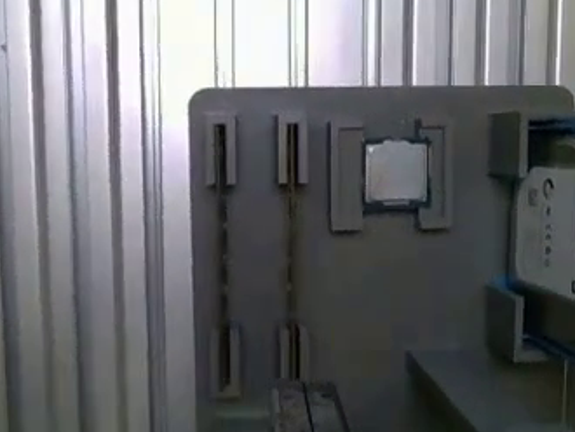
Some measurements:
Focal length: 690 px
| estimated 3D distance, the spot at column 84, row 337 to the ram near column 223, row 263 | 0.088m. |
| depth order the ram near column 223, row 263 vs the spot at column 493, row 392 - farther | The ram near column 223, row 263. |
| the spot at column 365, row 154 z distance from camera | 0.356m. |
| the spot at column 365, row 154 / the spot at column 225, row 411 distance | 0.158m. |
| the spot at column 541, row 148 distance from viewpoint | 0.339m. |
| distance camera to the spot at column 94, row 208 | 0.363m. |
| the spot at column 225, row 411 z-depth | 0.373m. |
